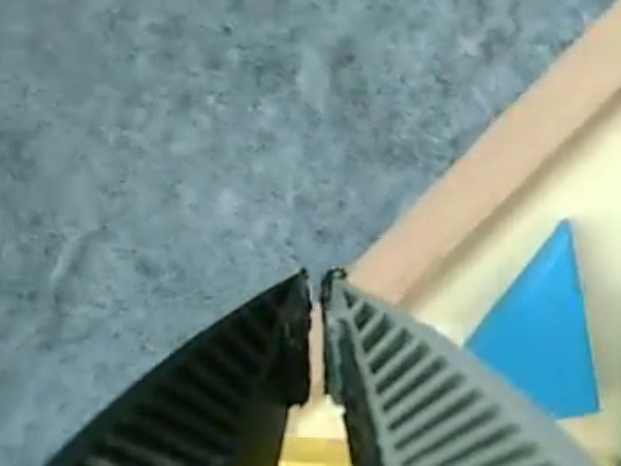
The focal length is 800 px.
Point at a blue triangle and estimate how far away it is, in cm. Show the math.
Location: (543, 322)
Edges: (472, 333), (584, 316)
Span in pixels = √((584 - 472)² + (333 - 316)²) = 113 px
Physical span ≈ 2.0 cm
Distance = focal length · physical span / span in pixels = 800 · 2.0 / 113 = 14.2 cm
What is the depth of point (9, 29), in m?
0.157
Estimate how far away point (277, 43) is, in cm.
14.8
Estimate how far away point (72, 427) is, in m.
0.172
